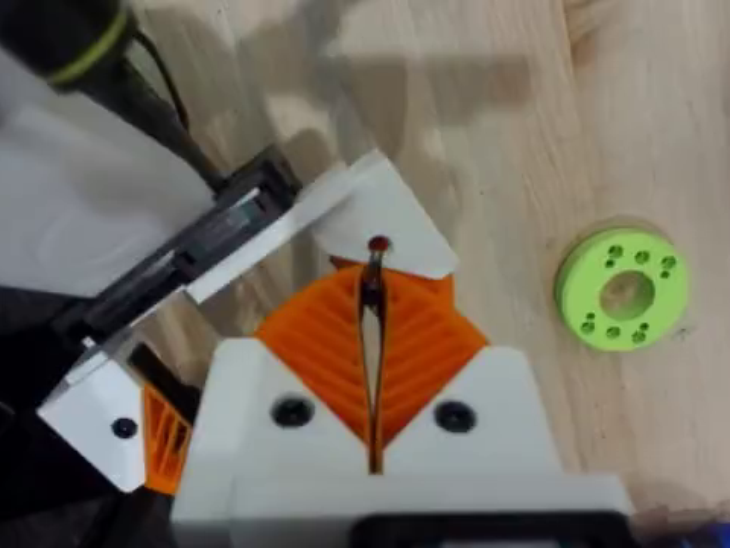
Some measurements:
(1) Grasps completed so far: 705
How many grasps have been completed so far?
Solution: So far, 705 grasps have been completed.
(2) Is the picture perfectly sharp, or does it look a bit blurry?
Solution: The picture looks a bit soft and blurry, especially on the nearest parts.
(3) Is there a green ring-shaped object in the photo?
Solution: Yes, there is.
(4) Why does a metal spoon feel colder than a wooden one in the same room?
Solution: Metal conducts heat away from your hand faster than wood does.
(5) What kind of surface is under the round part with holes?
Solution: It is a light-coloured wooden surface.
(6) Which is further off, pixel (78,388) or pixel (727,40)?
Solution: pixel (727,40)
